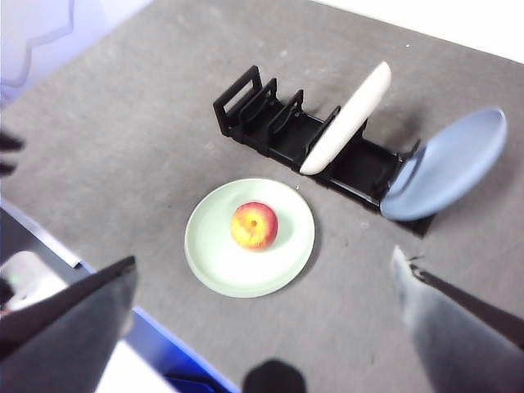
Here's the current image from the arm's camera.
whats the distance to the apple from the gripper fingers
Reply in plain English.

approx 0.39 m

